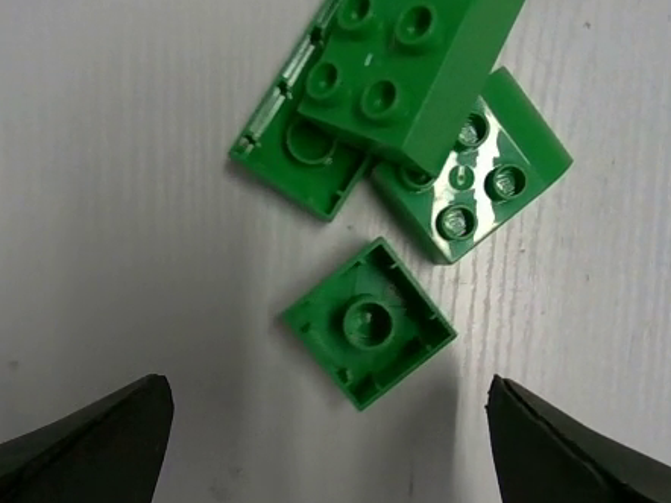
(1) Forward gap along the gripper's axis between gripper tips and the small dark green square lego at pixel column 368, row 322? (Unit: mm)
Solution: 15 millimeters
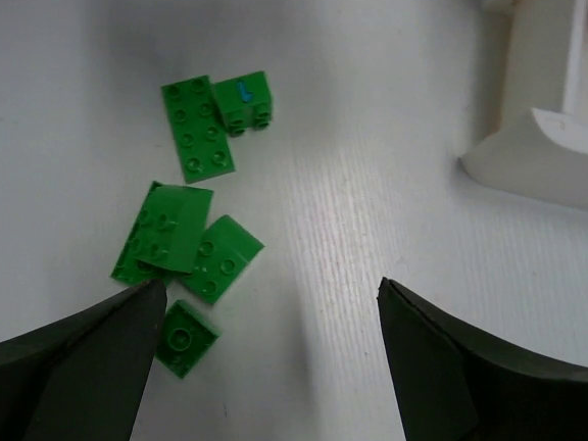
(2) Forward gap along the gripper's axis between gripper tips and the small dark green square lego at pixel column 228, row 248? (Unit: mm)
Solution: 63 millimeters
